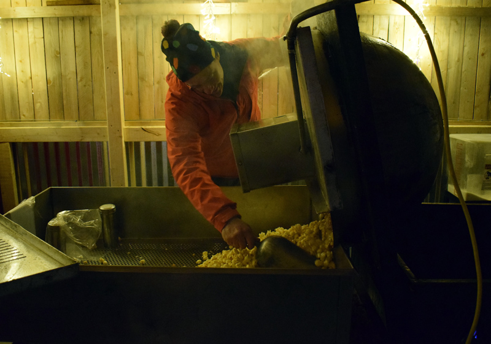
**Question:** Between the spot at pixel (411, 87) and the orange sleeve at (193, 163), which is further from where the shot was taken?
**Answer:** Farther: the orange sleeve at (193, 163)

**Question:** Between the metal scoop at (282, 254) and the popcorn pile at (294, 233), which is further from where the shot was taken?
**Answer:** Farther: the popcorn pile

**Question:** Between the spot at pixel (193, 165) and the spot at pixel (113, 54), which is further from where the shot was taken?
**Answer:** Farther: the spot at pixel (113, 54)

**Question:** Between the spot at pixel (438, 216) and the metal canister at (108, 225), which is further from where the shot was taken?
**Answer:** Farther: the metal canister at (108, 225)

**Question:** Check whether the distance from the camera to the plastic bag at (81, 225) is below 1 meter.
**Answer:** no

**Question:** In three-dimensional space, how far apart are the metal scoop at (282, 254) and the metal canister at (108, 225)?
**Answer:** 0.80 meters or so.

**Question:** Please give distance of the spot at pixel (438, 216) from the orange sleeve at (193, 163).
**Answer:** Roughly 0.90 meters.

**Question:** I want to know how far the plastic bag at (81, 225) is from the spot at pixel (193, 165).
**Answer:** Approximately 0.56 meters.

